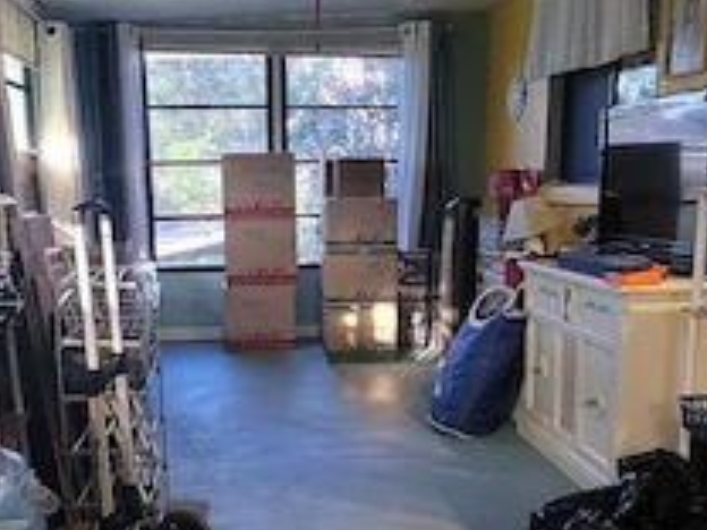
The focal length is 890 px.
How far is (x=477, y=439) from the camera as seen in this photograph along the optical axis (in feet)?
13.2

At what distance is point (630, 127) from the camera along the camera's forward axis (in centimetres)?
378

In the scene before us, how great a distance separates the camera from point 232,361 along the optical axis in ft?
19.0

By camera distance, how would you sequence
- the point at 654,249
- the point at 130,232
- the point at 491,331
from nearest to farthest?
the point at 654,249 → the point at 491,331 → the point at 130,232

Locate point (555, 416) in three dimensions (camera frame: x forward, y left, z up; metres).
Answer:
(3.76, -0.86, -0.66)

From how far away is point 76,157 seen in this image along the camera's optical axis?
611 centimetres

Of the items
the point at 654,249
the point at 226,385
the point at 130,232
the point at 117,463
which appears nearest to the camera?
the point at 117,463

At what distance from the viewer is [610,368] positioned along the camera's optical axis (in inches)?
128

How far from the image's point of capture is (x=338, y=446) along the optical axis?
3911mm

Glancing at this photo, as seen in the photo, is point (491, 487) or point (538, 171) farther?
point (538, 171)

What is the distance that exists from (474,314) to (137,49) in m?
3.13

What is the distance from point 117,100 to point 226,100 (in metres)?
0.81

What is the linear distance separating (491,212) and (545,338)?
225 centimetres

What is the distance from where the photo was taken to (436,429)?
4182mm

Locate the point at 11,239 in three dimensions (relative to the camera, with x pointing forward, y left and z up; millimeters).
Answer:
(3209, 1238, 77)

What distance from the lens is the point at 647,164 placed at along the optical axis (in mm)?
3668

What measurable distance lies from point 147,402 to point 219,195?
3.47 m

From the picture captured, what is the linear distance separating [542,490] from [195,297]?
3.86 metres

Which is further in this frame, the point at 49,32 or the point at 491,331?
the point at 49,32

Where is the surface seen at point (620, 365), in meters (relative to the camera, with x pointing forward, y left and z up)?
(3.18, -0.95, -0.37)

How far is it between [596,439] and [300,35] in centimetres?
411

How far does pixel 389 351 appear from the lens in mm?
6006

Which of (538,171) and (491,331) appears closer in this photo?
(491,331)
